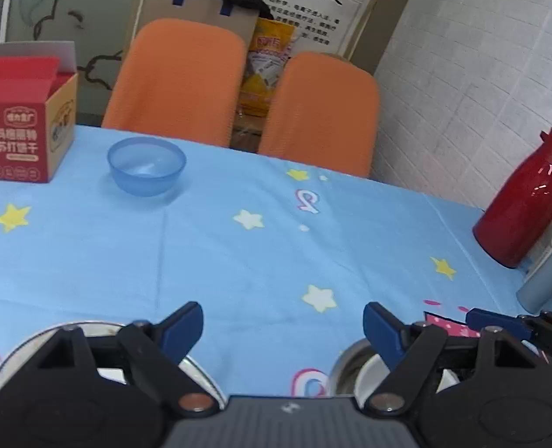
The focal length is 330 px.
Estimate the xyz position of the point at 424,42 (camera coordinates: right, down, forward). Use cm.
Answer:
(55.3, -69.7, 100.6)

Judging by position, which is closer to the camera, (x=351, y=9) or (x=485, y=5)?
(x=485, y=5)

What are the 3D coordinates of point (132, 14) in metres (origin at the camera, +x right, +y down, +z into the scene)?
(-0.592, -0.846, 1.025)

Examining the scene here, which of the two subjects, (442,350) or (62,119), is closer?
(442,350)

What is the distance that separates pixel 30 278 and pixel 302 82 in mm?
884

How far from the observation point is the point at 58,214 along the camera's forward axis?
31.2cm

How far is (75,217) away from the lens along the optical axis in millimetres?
318

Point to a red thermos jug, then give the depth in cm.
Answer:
(530,200), 48.7 cm

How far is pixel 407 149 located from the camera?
42.22 inches

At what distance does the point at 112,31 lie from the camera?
1106mm

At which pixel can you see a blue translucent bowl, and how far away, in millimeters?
(146, 165), 430 millimeters

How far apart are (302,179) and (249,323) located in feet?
0.987

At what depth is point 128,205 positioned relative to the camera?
1.187 feet

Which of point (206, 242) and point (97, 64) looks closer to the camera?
point (206, 242)

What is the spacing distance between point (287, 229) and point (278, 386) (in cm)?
21.5

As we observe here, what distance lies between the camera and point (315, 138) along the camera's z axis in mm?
995

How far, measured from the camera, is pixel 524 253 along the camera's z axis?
1.738 ft

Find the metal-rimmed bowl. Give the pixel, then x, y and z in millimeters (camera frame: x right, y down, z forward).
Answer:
(349, 368), at (56, 113, 232)

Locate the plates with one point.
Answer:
(196,372)

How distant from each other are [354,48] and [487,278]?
1.195m

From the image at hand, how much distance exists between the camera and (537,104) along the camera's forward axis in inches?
22.14
